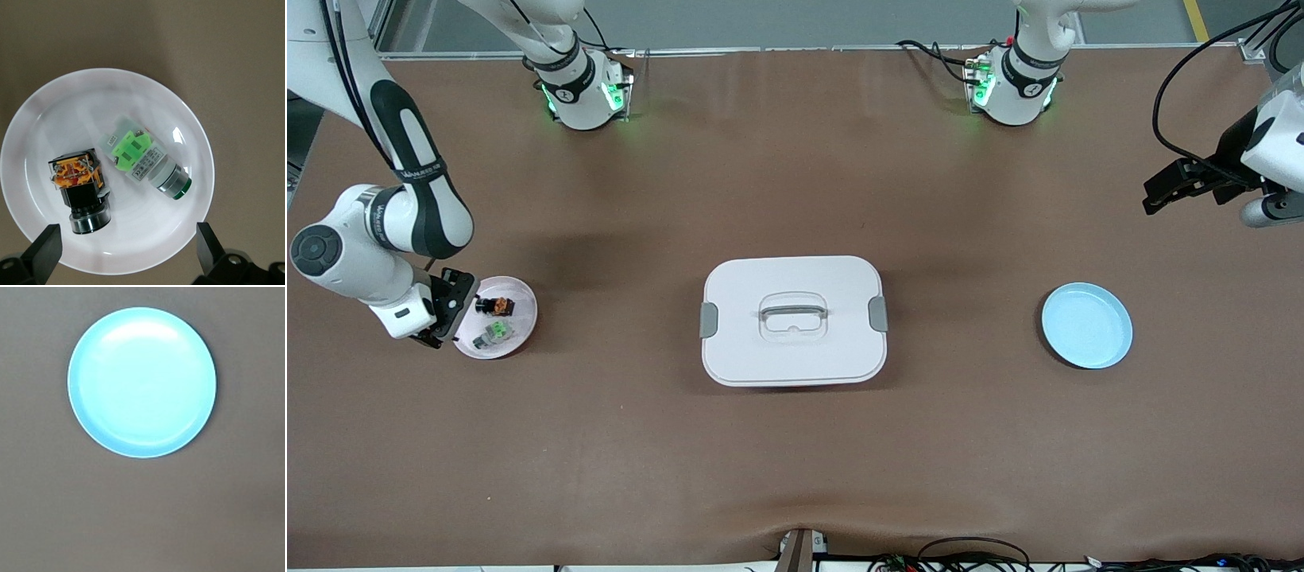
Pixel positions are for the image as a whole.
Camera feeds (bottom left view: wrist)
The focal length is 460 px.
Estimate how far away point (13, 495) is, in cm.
62.1
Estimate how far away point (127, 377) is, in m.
0.58
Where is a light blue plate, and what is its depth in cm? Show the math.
Position in the image: (142, 382)
Edge pixels: (142, 307), (142, 458)
Size in pixels = 458 - 307 = 151 px
Physical size: about 18.5 cm
Distance = focal length * physical size / size in pixels = 460 * 18.5 / 151 = 56.4 cm
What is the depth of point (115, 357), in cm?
57.4
